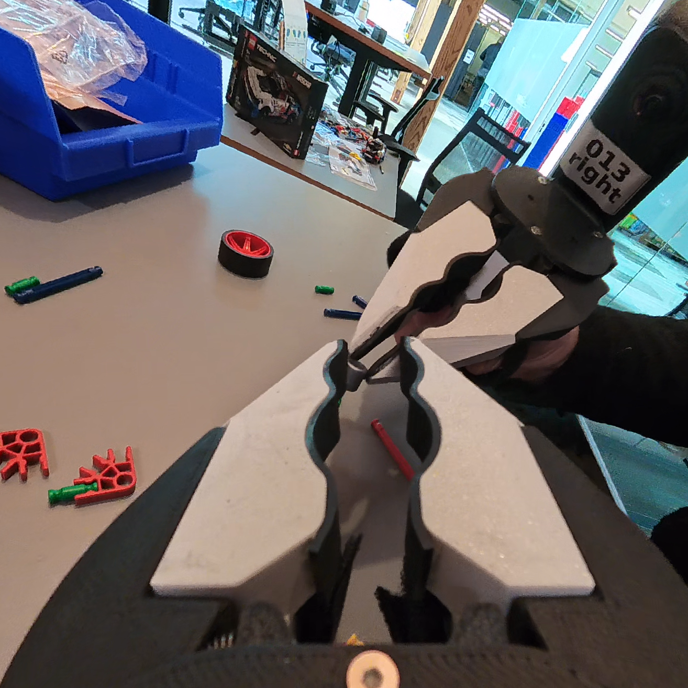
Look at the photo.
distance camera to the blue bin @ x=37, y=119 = 30.4 centimetres
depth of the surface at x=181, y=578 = 6.3 centimetres
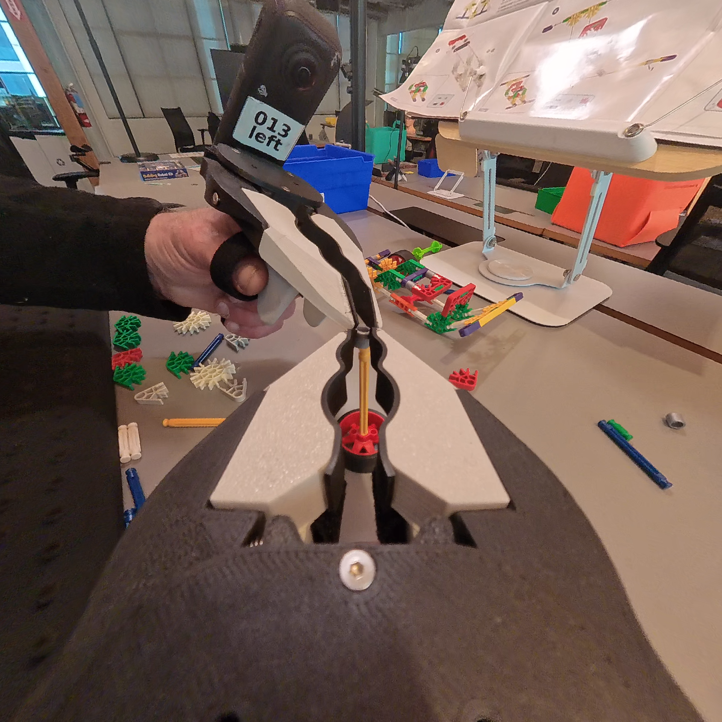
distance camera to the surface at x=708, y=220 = 91.9 centimetres
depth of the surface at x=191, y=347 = 31.2 centimetres
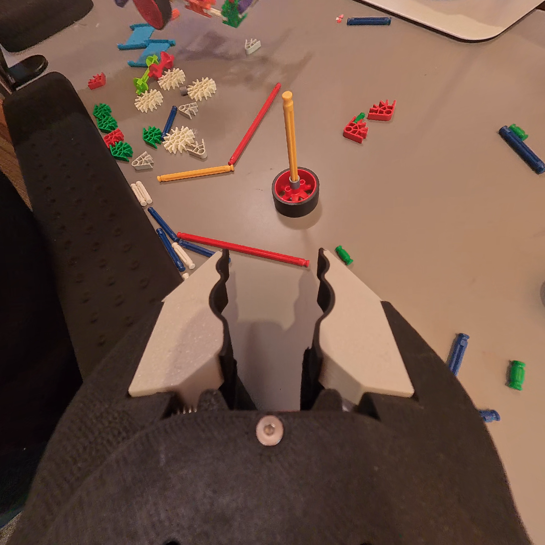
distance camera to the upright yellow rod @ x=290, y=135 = 15.6 centimetres
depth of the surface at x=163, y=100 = 30.8 centimetres
